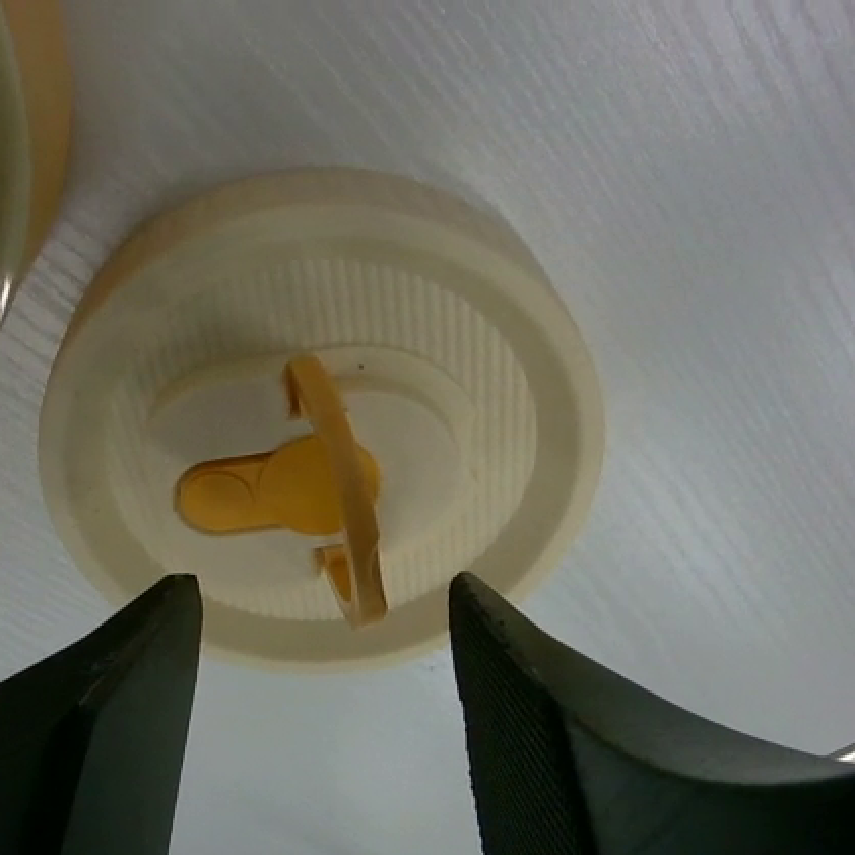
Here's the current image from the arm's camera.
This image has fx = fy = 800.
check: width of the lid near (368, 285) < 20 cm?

yes

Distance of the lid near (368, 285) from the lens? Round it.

14 cm

